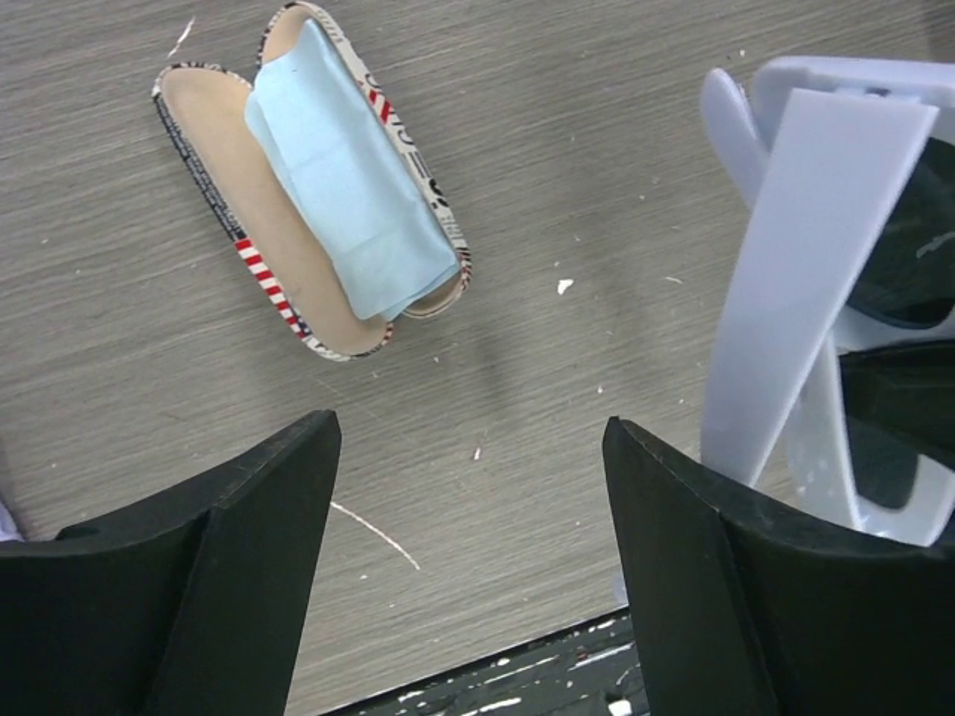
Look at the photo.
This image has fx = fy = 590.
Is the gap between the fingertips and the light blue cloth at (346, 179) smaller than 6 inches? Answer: Nope.
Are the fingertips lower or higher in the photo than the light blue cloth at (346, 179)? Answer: Lower.
